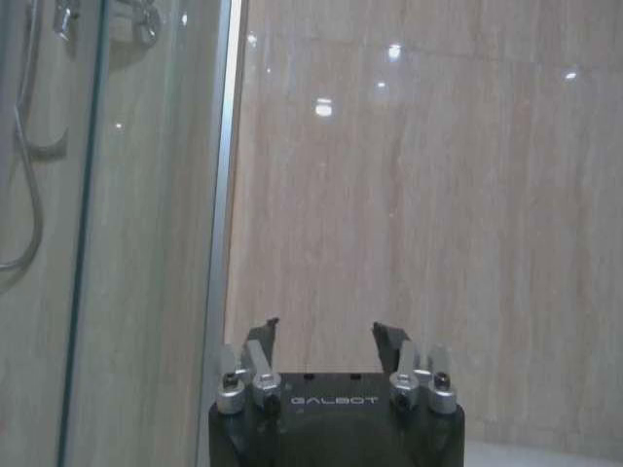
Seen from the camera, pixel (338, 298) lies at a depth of 63.0 cm.
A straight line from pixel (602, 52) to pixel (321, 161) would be 64.6 cm long.
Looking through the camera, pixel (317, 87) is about 68.0 cm away.
